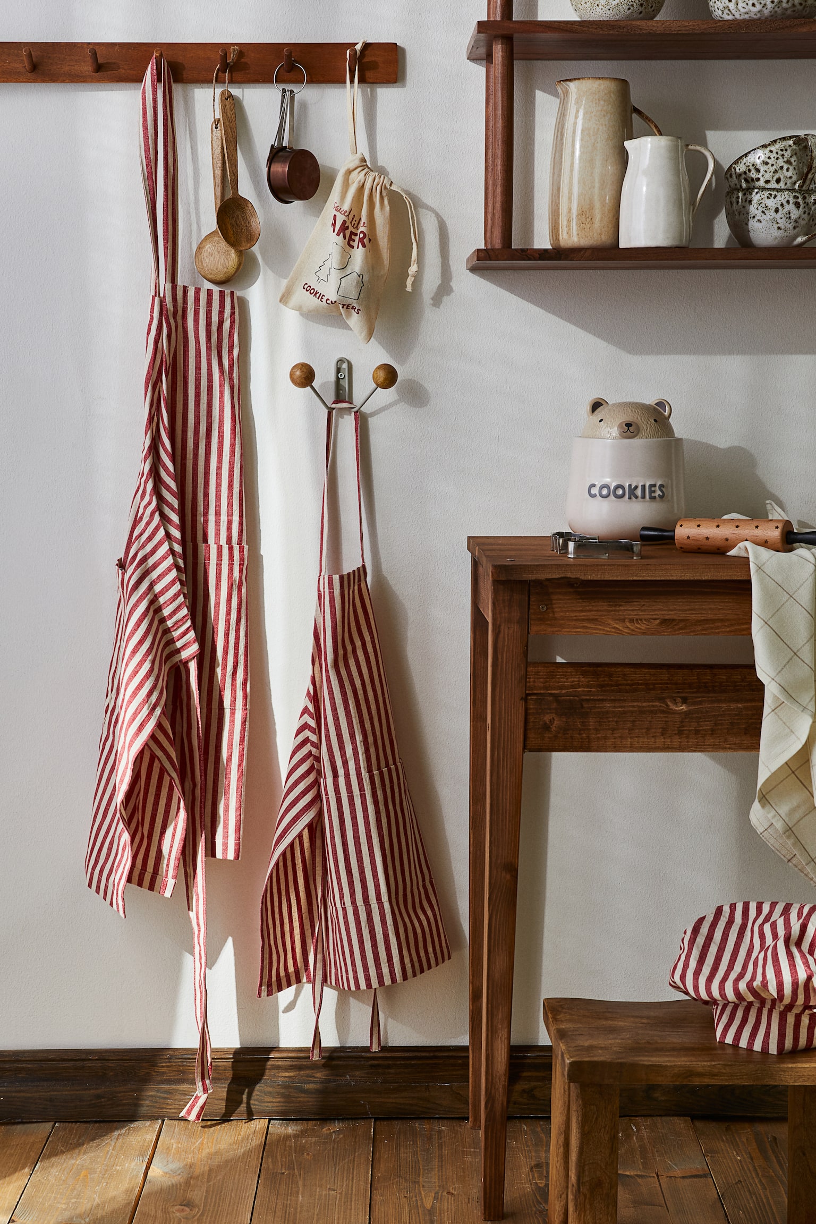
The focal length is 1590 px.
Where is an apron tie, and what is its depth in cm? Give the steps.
Location: (197, 899)
Edges: (194, 660), (201, 1115)
Size in the image = √((201 − 194)² + (1115 − 660)²) = 455 px
True size ≈ 58.0 cm
Distance from the camera = focal length × true size ÷ size in the image = 1590 × 58.0 ÷ 455 = 202.7 cm
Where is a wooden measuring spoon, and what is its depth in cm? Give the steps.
Location: (213, 241)
Edges: (214, 120), (218, 284)
Size in the image = √((218 − 214)² + (284 − 120)²) = 164 px
True size ≈ 20.2 cm
Distance from the camera = focal length × true size ÷ size in the image = 1590 × 20.2 ÷ 164 = 195.8 cm
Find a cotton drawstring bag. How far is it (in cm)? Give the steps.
Location: (349, 240)
Edges: (349, 326), (364, 39)
Size in the image = √((364 − 349)² + (326 − 39)²) = 287 px
True size ≈ 34.7 cm
Distance from the camera = focal length × true size ÷ size in the image = 1590 × 34.7 ÷ 287 = 192.2 cm
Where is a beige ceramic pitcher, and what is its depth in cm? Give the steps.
Location: (590, 160)
Edges: (578, 246), (601, 77)
Size in the image = √((601 − 578)² + (246 − 77)²) = 171 px
True size ≈ 20.0 cm
Distance from the camera = focal length × true size ÷ size in the image = 1590 × 20.0 ÷ 171 = 186.0 cm
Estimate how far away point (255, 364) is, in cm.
201.0
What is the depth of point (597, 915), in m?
2.114
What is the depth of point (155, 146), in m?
1.929
